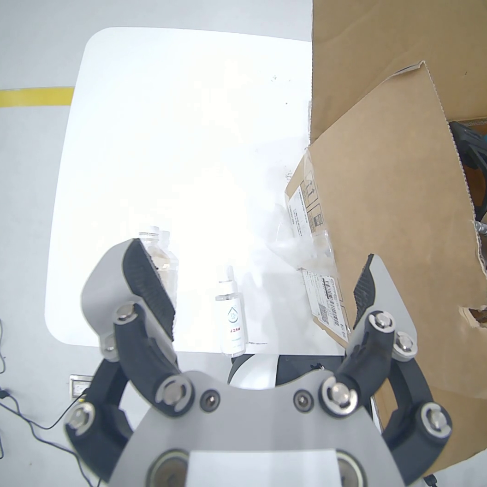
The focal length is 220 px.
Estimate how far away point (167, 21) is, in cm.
104.3
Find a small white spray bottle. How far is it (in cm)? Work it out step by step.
Position in the image: (229, 317)
Opposite edges: (222, 266), (235, 356)
Size in pixels = √((235 − 222)² + (356 − 266)²) = 91 px
Physical size ≈ 14.0 cm
Distance = focal length × physical size / size in pixels = 220 × 14.0 / 91 = 33.8 cm
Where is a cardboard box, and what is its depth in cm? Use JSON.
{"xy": [381, 169], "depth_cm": 17.3}
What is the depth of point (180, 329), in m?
0.367
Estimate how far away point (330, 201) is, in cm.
24.0
